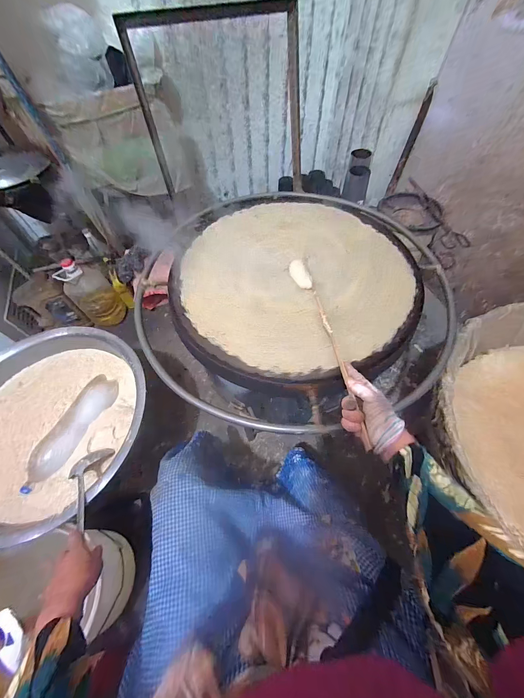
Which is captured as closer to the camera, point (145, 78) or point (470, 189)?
point (145, 78)

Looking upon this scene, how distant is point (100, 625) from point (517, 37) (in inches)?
73.36

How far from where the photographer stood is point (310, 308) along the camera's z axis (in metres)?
0.638

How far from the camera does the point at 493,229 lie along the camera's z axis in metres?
1.021

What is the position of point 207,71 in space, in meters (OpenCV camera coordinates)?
(-0.221, -1.122, 1.095)

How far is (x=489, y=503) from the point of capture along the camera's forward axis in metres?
0.488

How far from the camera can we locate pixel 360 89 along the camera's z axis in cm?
115.6

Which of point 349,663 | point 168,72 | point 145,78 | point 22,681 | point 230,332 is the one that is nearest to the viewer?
point 349,663

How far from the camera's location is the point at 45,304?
1124 mm

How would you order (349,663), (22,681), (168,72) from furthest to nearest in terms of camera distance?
1. (168,72)
2. (22,681)
3. (349,663)

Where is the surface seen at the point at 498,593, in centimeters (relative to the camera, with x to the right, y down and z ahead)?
(23.2, 24.0, 26.6)

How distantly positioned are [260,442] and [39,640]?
2.389 ft

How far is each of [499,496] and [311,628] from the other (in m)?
0.510

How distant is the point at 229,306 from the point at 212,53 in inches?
44.50

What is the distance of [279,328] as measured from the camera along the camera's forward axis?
24.89 inches

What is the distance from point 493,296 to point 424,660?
47.08 inches

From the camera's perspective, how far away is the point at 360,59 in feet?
3.584

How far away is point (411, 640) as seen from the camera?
343 mm

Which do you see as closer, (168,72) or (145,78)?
(145,78)

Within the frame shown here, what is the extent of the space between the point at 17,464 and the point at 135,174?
3.376ft

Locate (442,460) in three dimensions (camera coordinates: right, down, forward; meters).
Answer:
(0.392, 0.242, 0.589)

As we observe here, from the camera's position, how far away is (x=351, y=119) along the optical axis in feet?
4.158

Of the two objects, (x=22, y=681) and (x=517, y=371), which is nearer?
(x=22, y=681)
